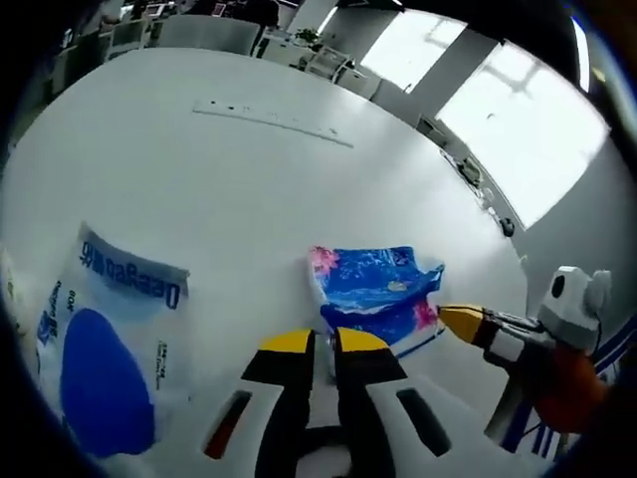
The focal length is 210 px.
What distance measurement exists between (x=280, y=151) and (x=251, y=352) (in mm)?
227

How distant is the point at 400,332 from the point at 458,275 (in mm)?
221

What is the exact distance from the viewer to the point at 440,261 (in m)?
0.296

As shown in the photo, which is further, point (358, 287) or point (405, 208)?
point (405, 208)

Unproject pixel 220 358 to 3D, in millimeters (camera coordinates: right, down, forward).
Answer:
(-64, 75, 102)

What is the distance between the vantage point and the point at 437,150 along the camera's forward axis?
104.3cm

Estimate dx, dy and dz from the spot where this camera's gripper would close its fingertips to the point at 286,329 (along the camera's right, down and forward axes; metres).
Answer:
(-0.024, 0.014, 0.011)

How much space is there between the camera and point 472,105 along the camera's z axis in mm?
1694

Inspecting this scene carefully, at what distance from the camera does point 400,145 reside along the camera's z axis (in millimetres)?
574

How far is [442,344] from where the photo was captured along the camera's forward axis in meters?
0.198

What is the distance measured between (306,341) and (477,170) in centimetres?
161.0

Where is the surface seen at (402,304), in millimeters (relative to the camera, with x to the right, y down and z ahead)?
(67, 58, 167)

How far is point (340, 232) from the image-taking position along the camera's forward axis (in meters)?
0.219

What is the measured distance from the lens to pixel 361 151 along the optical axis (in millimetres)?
376

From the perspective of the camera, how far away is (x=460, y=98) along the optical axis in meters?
1.801

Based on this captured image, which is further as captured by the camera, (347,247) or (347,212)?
(347,212)

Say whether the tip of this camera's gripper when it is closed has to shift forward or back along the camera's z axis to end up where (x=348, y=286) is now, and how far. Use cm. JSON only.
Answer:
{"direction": "forward", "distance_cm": 4.1}

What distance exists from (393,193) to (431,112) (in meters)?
2.760

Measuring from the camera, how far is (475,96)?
162.1 centimetres

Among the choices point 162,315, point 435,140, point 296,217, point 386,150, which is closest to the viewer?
point 162,315

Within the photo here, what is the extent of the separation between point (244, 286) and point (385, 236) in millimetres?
180

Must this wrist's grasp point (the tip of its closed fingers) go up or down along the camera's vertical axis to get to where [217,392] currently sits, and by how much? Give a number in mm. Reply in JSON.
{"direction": "down", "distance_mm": 43}

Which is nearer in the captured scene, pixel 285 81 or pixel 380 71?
pixel 285 81

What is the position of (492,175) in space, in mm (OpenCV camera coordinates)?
(1826, -667, 1678)

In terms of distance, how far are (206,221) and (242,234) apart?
3.2 cm

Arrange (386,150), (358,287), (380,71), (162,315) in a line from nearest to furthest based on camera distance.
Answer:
(162,315)
(358,287)
(386,150)
(380,71)

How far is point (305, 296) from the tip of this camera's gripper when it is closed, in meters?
0.036
